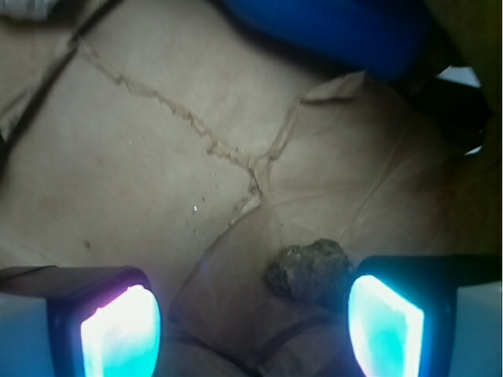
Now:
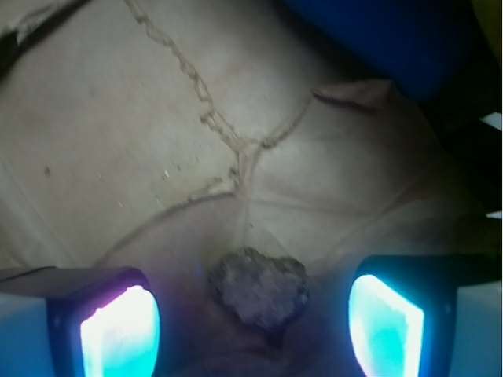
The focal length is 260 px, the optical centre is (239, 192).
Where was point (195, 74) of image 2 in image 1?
[187, 113]
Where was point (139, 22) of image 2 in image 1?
[118, 83]
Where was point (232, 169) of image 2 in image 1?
[252, 186]
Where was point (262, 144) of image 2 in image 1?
[270, 157]
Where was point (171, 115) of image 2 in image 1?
[180, 157]
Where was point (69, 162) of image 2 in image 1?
[105, 231]
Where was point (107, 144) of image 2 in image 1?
[133, 203]
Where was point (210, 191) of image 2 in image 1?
[242, 211]
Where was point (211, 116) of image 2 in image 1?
[215, 146]
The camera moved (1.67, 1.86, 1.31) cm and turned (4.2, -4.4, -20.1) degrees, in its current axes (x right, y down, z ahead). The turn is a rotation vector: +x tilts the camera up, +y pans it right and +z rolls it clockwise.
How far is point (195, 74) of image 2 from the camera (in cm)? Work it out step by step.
Same point in image 1: (187, 113)
Lens distortion: small
Corrected for the turn = (187, 113) rotated by (-4.2, 4.4, 20.1) degrees = (234, 124)
Parallax in y = 124 - 74 = 50 px
Pixels from centre = 124 - 192 = -68 px
Depth = (focal length * move down - pixels from centre * move ahead) / parallax = (260 * 1.86 - (-68) * 1.31) / 50 = (483.6 - (-89.08)) / 50 = 572.68 / 50 = 11.5 cm
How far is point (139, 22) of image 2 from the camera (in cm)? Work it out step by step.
Same point in image 1: (118, 83)
Lens distortion: too large to triangulate
Depth ~ 10.8 cm
